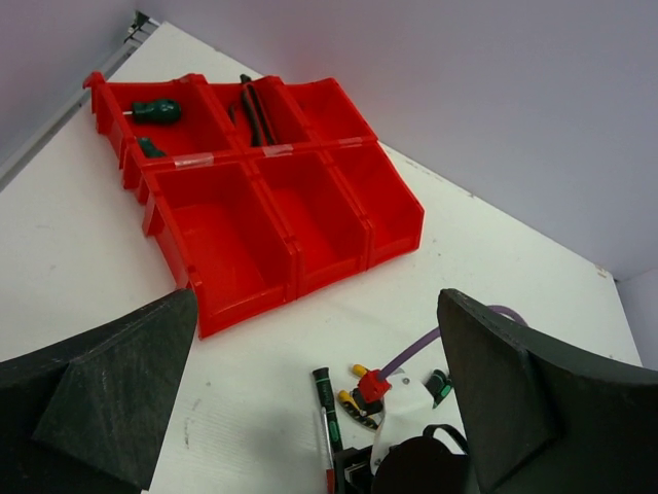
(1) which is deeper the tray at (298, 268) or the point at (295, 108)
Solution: The point at (295, 108)
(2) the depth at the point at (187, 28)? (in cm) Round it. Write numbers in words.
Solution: Sixty-five centimetres
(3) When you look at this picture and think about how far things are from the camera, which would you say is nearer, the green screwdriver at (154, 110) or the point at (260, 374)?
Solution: The point at (260, 374)
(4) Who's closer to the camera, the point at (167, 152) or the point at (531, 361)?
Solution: The point at (531, 361)
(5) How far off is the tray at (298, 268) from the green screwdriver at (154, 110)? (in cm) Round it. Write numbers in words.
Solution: Twenty-eight centimetres
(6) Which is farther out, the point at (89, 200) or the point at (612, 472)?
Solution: The point at (89, 200)
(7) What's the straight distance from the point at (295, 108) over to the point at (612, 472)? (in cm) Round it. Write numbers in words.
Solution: Fifty-six centimetres
